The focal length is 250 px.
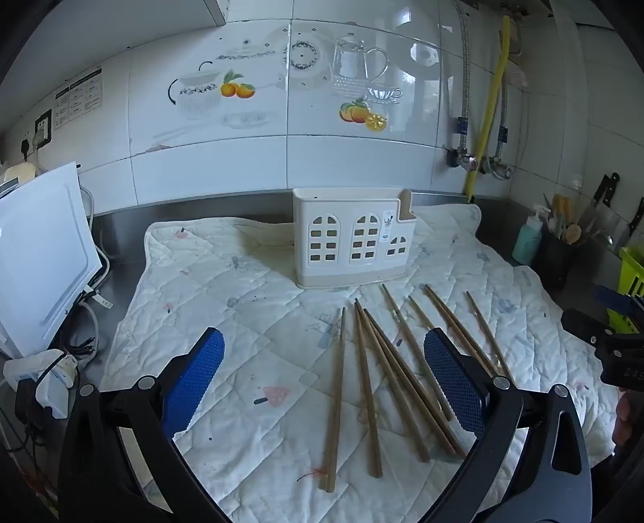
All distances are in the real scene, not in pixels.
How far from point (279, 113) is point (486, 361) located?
0.515m

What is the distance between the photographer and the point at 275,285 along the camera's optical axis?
1.262 feet

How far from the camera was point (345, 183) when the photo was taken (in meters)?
0.494

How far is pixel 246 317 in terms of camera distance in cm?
32.0

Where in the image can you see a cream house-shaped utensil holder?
(350,237)

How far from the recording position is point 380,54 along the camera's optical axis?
0.360m

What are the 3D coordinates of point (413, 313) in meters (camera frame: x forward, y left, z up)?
(0.338, -0.128, -0.077)

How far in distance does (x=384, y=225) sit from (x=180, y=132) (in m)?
0.408

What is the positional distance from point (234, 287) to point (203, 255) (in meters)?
0.127

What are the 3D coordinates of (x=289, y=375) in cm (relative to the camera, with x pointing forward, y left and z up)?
(24.6, 3.8, -12.4)

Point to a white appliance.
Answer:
[40,258]

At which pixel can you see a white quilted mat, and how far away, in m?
(242, 322), 0.310 m

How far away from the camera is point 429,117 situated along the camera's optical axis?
446 millimetres

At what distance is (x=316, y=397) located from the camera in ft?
0.735

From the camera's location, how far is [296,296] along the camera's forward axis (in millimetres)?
365

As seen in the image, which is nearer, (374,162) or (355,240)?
(355,240)

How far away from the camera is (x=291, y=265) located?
1.442ft

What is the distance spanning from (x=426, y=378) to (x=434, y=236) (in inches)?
15.37

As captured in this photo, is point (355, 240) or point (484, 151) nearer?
point (355, 240)

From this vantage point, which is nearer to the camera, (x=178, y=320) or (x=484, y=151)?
(x=178, y=320)
